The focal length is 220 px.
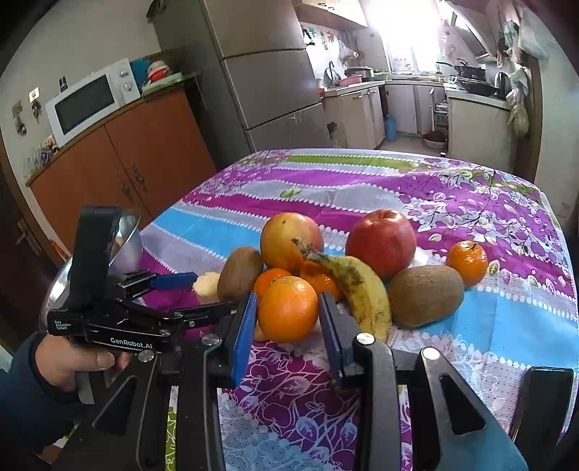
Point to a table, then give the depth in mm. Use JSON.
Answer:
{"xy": [416, 181], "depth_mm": 329}

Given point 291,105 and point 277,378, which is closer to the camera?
point 277,378

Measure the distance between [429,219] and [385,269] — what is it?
14.0 cm

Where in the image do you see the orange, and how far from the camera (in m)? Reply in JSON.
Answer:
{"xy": [288, 309], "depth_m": 0.112}

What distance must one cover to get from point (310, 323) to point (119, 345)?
5.10 inches

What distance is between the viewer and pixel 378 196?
1.051 ft

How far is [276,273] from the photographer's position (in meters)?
0.193

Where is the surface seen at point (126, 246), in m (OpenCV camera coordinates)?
(-0.242, 0.008, 0.265)

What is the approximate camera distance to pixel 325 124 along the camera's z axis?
124.9 centimetres

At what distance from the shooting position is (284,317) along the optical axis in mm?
110

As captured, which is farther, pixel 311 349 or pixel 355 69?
pixel 355 69

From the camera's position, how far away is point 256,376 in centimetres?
16.6

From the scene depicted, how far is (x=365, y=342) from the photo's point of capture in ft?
0.243

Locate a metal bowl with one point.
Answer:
(127, 236)

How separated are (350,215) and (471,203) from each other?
201 mm

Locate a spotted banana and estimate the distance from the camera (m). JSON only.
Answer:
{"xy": [362, 290], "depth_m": 0.163}

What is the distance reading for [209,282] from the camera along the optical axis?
22.0cm

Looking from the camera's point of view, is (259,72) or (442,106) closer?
(259,72)

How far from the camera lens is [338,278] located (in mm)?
177

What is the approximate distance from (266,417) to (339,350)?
0.391 feet

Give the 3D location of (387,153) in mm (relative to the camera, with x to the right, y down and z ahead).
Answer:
(226, -202, 450)
